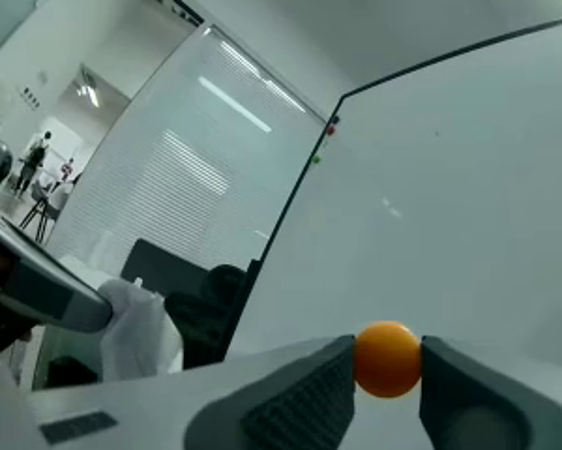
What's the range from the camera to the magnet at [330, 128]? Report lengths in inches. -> 31.9in
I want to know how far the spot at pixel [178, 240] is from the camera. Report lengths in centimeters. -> 185.1cm
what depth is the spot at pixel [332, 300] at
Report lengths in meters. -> 0.466m
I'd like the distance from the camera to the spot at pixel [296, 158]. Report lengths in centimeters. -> 223.7cm
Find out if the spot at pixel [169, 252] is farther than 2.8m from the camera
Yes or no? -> No
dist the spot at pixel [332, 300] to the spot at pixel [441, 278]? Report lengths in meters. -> 0.198m
